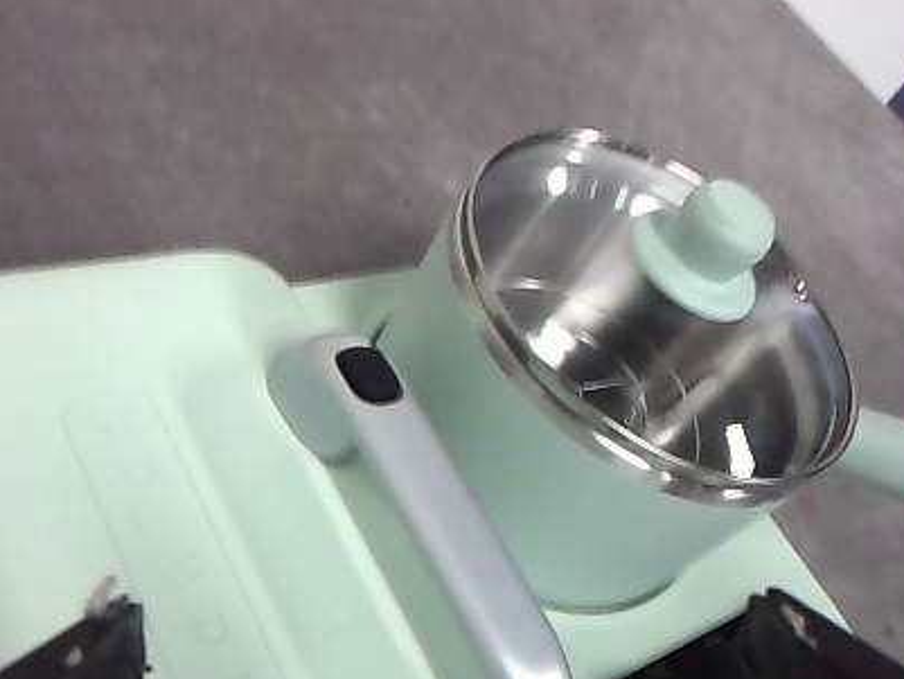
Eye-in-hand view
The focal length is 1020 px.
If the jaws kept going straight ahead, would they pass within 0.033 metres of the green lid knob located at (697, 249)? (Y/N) N
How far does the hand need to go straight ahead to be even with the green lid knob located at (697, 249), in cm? approximately 21.5 centimetres
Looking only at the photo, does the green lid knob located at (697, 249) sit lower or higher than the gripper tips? higher
